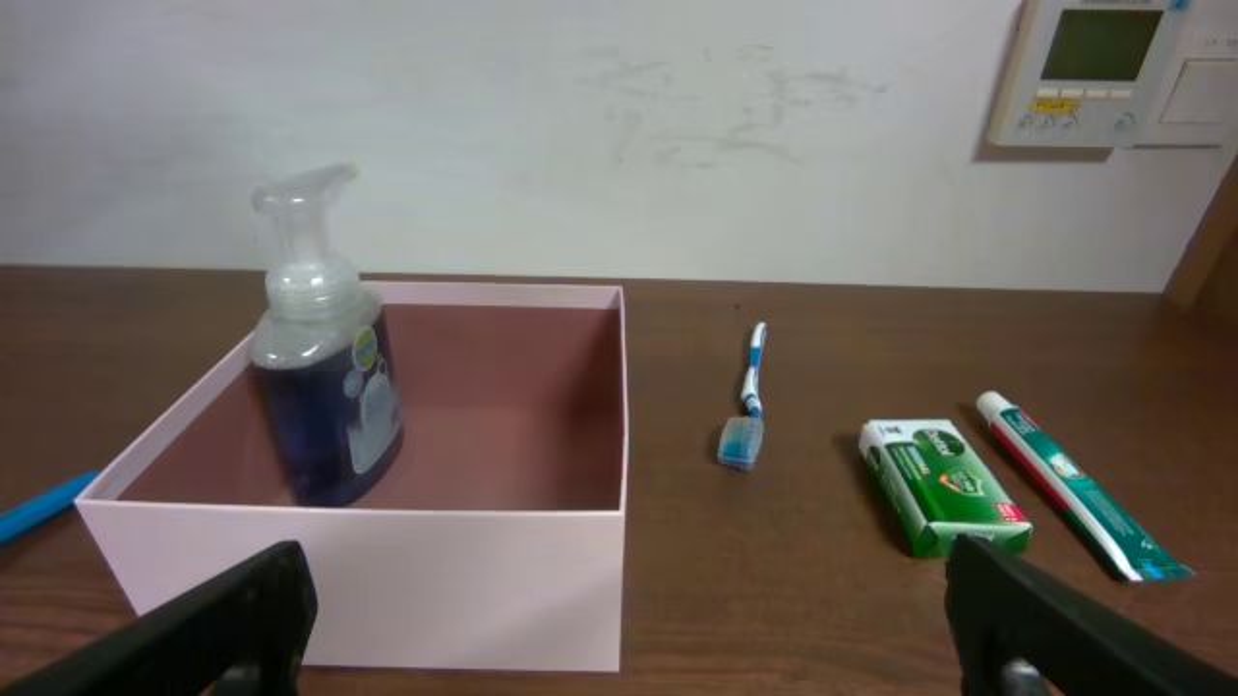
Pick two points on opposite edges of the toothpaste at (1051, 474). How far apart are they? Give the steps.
Real size ≈ 13.7 cm
Edge pixels: (977, 403), (1162, 579)
Size in the image = √((1162 - 977)² + (579 - 403)²) = 255 px
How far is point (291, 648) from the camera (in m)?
0.090
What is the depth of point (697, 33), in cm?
52.2
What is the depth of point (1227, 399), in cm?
46.1
